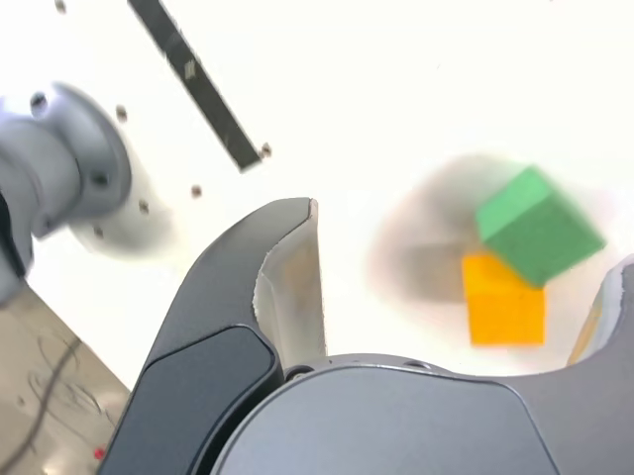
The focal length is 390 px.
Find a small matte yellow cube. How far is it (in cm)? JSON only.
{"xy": [507, 309], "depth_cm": 21.3}
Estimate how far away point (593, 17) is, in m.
0.173
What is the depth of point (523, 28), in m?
0.181
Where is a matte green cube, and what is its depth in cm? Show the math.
Location: (529, 223)
Edges: (497, 193), (571, 266)
Size in pixels = sqrt((571 - 497)^2 + (266 - 193)^2) = 104 px
Actual size: about 5.3 cm
Depth = focal length * actual size / size in pixels = 390 * 5.3 / 104 = 19.9 cm
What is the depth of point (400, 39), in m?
0.197
